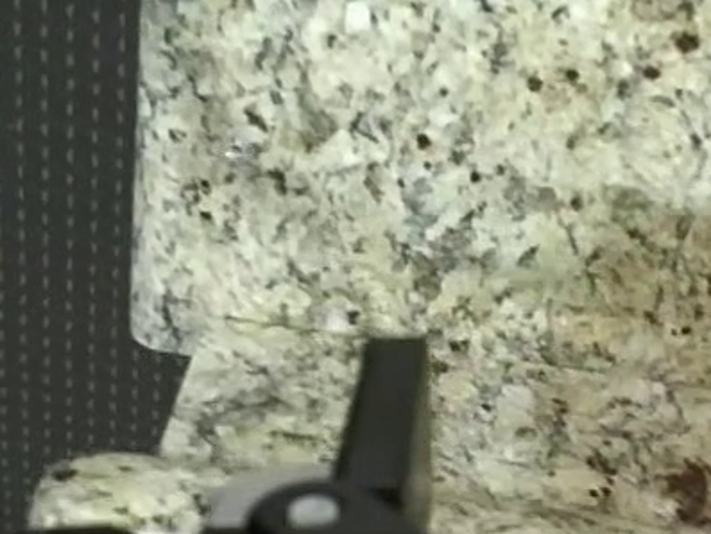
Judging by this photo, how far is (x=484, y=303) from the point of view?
46.2 cm

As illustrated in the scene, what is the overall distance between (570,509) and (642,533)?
0.024 m

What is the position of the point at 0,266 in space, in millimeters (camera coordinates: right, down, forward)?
(-385, -1, 1532)

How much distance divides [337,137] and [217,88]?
0.133 feet

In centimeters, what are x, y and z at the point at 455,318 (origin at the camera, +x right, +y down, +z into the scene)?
(3.6, 1.8, 46.6)

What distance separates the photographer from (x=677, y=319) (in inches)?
18.00

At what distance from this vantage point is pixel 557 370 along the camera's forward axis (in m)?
0.470

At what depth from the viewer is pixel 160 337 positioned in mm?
485

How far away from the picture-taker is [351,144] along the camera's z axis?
0.434m

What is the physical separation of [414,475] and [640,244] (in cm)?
32.5

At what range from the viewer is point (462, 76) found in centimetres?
41.5

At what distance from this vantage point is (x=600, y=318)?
0.460 m

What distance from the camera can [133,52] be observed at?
1374 millimetres

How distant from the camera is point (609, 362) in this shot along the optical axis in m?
0.470

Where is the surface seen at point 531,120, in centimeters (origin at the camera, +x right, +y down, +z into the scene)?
(5.7, -4.7, 42.1)
